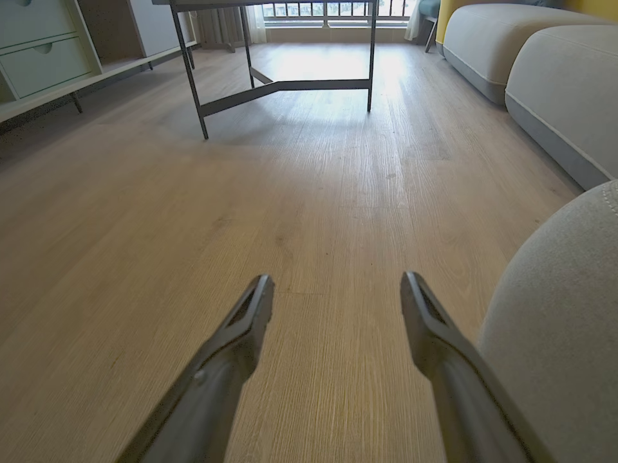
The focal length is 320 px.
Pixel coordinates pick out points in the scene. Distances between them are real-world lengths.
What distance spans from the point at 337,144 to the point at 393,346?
78.5 centimetres

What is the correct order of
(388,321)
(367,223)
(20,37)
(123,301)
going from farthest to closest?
(20,37)
(367,223)
(123,301)
(388,321)

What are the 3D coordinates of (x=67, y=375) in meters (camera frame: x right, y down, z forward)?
(-0.371, 0.223, 0.507)

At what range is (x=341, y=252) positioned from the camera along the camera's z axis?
2.205ft

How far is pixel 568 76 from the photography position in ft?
2.543

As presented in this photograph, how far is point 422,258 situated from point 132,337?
550 millimetres

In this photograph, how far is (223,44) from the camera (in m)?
2.803

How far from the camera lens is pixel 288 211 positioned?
2.664 ft

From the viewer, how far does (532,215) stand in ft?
2.348

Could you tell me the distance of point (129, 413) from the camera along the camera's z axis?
45.1cm

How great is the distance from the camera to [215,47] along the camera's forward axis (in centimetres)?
283.0

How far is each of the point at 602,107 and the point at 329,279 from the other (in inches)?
28.85

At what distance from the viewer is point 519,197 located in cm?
77.5

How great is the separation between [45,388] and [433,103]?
154.7cm

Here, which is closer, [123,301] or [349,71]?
[123,301]

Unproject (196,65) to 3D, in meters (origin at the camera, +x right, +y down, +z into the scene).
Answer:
(-0.803, -1.191, 2.310)

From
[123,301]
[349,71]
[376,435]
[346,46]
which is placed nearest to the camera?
[376,435]

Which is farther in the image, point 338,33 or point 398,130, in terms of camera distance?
point 338,33

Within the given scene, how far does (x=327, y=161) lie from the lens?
1015 millimetres

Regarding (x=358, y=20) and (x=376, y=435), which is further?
(x=358, y=20)

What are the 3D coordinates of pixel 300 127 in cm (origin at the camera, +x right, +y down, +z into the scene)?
(-3.1, -40.7, 124.7)

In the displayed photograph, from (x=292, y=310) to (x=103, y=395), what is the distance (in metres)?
0.301

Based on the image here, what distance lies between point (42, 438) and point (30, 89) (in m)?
1.237
